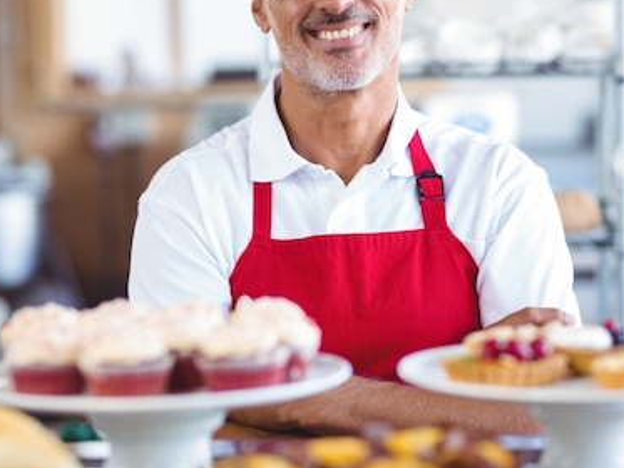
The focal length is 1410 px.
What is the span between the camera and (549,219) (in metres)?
2.00

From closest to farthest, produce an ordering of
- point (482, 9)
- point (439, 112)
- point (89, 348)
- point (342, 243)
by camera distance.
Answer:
point (89, 348), point (342, 243), point (439, 112), point (482, 9)

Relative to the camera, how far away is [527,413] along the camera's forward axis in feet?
5.14

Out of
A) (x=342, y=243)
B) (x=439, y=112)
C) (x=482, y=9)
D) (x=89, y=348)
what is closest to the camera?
(x=89, y=348)

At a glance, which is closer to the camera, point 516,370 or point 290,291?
point 516,370

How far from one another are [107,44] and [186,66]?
555mm

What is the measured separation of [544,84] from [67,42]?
3.02 meters

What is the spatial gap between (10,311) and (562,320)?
5.30 metres

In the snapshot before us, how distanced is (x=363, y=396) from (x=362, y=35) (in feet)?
2.13

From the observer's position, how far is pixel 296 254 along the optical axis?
1.86 meters

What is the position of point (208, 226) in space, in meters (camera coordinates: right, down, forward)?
(-0.14, -0.01, 1.97)

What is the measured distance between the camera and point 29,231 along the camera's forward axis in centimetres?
709

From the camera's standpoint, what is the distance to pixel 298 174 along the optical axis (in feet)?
6.59

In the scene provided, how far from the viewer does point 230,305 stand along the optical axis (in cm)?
192

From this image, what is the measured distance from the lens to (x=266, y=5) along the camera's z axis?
6.95ft

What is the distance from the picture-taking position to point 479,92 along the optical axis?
21.8 feet

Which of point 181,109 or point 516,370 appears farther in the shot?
point 181,109

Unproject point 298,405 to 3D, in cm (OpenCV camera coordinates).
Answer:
(-1, 19, 157)

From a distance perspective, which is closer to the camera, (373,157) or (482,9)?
(373,157)

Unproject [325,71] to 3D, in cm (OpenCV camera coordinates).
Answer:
(2, -23, 202)

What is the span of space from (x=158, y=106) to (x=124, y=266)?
1.09 metres

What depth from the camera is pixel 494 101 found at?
16.2 feet

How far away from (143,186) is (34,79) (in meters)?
0.97
